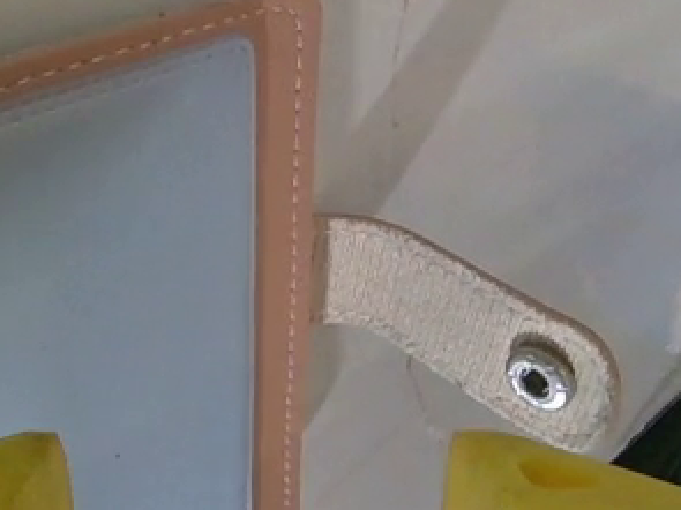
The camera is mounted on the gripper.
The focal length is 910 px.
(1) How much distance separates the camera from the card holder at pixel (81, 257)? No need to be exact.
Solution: 10 cm or so.
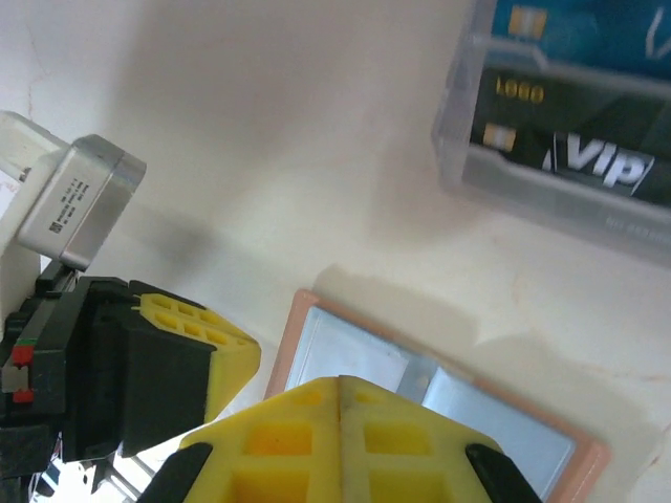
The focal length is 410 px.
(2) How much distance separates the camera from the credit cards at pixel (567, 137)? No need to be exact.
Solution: 14 cm or so.
